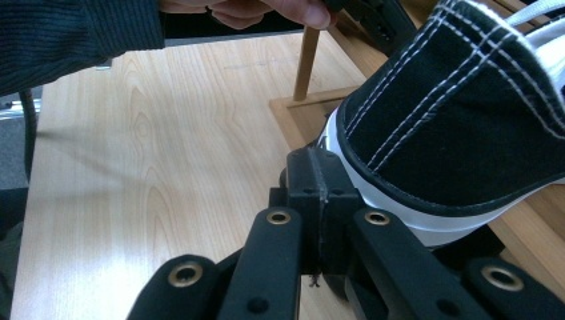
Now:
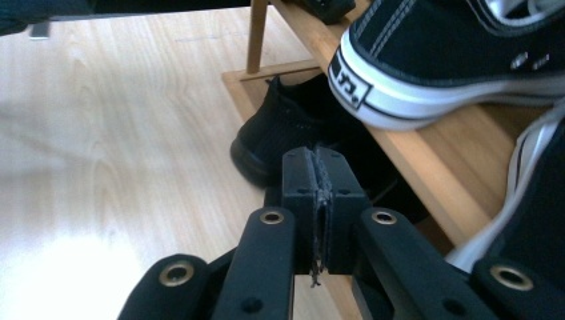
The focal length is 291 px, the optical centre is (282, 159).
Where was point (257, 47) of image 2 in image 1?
[306, 75]
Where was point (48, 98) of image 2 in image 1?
[109, 123]
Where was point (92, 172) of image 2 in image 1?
[146, 197]
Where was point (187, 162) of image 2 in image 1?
[235, 189]
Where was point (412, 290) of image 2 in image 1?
on the gripper
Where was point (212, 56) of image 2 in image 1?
[259, 83]
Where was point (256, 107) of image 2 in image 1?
[303, 135]
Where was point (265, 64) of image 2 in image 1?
[312, 91]
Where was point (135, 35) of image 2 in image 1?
[187, 63]
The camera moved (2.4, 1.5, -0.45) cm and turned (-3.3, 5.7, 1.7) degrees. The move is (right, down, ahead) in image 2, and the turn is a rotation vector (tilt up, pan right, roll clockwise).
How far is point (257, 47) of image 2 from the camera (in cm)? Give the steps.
Match in image 1: (306, 75)
Lens distortion: small
With the camera's turn undone = (306, 75) rotated by (3.3, -5.7, -1.7) degrees = (274, 57)
Parallax in x = 274 − 257 = 17 px
Pixels from centre = 274 − 282 = -8 px
Depth = (focal length × move right − pixels from centre × move ahead) / parallax = (291 × 2.4 − (-8) × (-0.45)) / 17 = (698.4 − 3.6) / 17 = 694.8 / 17 = 40.9 cm
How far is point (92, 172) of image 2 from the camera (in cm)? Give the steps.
Match in image 1: (146, 197)
Lens distortion: small
With the camera's turn undone = (146, 197) rotated by (3.3, -5.7, -1.7) degrees = (111, 186)
Parallax in x = 111 − 92 = 19 px
Pixels from centre = 111 − 282 = -171 px
Depth = (focal length × move right − pixels from centre × move ahead) / parallax = (291 × 2.4 − (-171) × (-0.45)) / 19 = (698.4 − 76.95) / 19 = 621.45 / 19 = 32.7 cm
